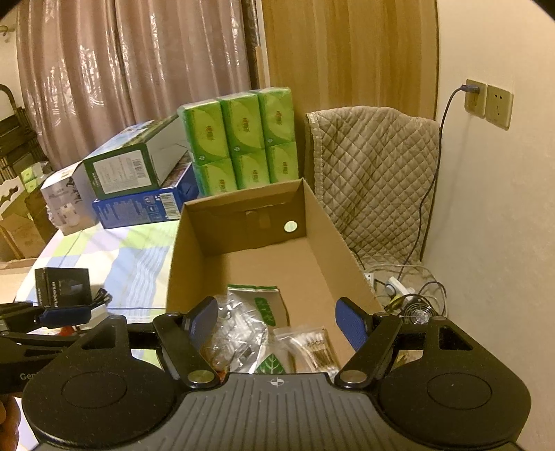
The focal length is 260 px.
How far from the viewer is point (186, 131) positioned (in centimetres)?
49.8

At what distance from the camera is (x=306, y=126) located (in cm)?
62.6

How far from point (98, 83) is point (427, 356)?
190.5 centimetres

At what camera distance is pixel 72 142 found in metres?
1.34

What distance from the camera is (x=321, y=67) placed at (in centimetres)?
55.9

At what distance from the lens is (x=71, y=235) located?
24.71 inches

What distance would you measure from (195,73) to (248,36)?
0.38m

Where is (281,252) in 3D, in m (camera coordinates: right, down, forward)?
(0.009, 0.023, 0.491)

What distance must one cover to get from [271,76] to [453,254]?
2.392 feet

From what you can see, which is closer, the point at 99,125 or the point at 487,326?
the point at 487,326

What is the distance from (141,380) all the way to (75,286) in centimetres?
48.5

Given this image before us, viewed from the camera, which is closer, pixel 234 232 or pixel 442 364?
pixel 442 364

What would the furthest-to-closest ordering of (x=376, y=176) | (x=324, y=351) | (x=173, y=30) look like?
(x=173, y=30) > (x=376, y=176) > (x=324, y=351)

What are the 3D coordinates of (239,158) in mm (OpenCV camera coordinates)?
(-85, -187, 568)

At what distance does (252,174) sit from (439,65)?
653mm

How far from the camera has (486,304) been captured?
0.50m

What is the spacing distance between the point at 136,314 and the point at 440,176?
0.88 m

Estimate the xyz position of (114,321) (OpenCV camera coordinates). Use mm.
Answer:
(-58, 29, 77)

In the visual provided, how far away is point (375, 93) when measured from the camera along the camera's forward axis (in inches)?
23.66

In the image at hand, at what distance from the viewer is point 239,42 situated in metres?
1.08

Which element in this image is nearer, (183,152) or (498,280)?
(498,280)

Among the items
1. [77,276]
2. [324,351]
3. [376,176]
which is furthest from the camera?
[376,176]

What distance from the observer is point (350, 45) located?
0.52 meters
